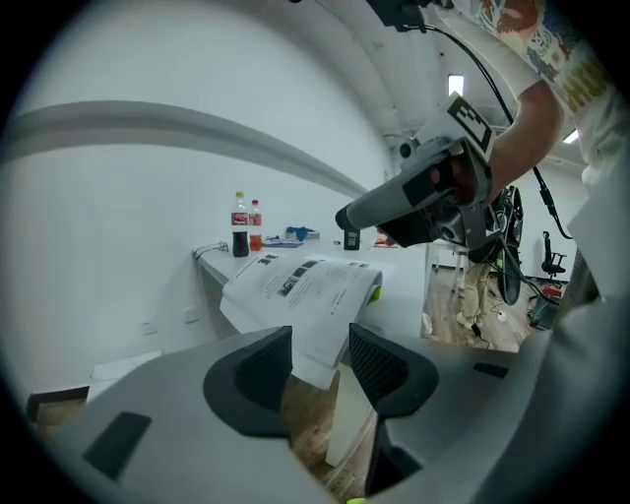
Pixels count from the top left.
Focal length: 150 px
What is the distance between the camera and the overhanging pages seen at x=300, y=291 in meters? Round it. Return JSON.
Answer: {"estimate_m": 0.2}
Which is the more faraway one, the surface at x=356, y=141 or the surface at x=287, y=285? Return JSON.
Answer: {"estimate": "surface at x=356, y=141"}
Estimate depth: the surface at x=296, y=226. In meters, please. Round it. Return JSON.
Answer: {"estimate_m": 1.3}
